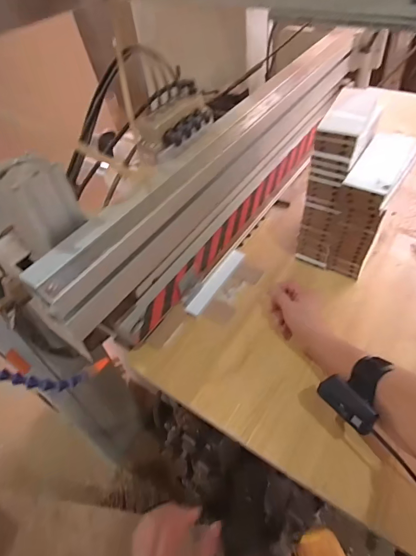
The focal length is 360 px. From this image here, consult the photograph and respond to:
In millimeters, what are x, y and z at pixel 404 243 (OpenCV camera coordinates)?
(389, -70, 699)

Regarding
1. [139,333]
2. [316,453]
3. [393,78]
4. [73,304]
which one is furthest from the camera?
[393,78]

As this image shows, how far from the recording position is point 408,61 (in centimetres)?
176.7

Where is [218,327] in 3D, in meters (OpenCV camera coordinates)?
(0.018, 0.082, 0.613)

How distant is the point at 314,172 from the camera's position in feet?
1.791

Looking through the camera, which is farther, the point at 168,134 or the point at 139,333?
the point at 139,333

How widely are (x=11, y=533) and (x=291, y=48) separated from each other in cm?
134.1

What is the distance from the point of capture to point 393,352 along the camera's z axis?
54.4 cm

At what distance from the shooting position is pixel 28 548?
77.0 cm

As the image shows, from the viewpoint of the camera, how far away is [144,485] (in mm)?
1273

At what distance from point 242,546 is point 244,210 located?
3.511 feet

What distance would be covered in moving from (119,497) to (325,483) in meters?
1.117

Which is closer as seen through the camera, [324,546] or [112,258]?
[112,258]

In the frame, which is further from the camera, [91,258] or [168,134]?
[168,134]

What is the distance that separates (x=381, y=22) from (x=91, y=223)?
0.453m

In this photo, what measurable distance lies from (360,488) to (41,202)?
0.509 meters

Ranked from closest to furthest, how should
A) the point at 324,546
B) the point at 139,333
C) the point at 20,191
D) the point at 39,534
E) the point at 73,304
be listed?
1. the point at 20,191
2. the point at 73,304
3. the point at 139,333
4. the point at 39,534
5. the point at 324,546

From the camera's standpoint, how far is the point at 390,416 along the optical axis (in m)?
0.424

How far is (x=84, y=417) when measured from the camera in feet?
3.853

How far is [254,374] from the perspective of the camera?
0.557 meters

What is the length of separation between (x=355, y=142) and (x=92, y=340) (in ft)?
2.121

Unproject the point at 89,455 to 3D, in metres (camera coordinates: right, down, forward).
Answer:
(-0.410, 0.613, 1.298)

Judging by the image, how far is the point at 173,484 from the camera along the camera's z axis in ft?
4.104
